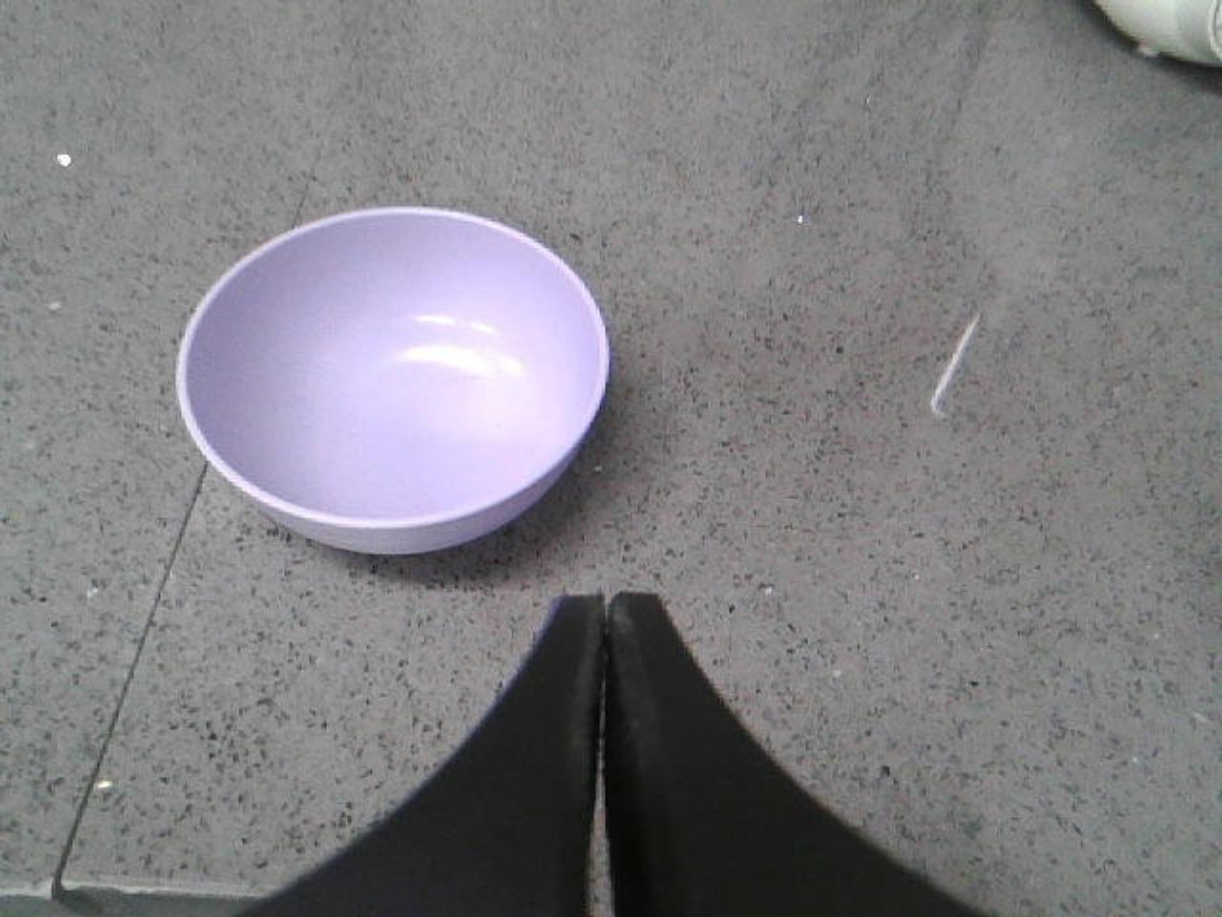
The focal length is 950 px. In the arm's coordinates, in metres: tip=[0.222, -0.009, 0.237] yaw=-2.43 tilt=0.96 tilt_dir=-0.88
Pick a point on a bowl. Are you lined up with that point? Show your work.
Bowl: at (392, 371)
Spot straight below the gripper: (566, 883)
Gap right in the image ~ -0.070 m
Gap up in the image ~ 0.169 m
Image right, in the arm's axes = (cos(yaw), sin(yaw)) = (cos(-2.43), sin(-2.43)) = (-0.757, -0.653)
Image up, in the arm's axes = (-sin(yaw), cos(yaw)) = (0.653, -0.757)
Move = gap right * image right + gap up * image up = -0.070 * (-0.757, -0.653) + 0.169 * (0.653, -0.757) = (0.163, -0.082) m
Goal = tip + move = (0.222, -0.009) + (0.163, -0.082) = (0.385, -0.091) m
Length of the move = sqrt(0.163**2 + (-0.082)**2) = 0.182 m
Lined up (within 0.02 m)? 0.182 >= 0.02, so no
